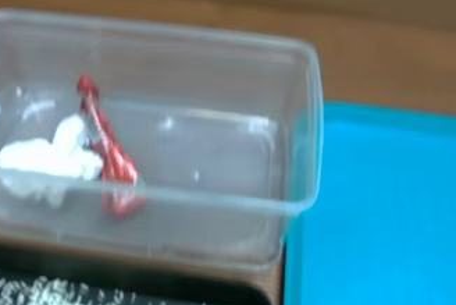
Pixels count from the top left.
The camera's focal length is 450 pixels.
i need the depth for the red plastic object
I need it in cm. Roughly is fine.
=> 42
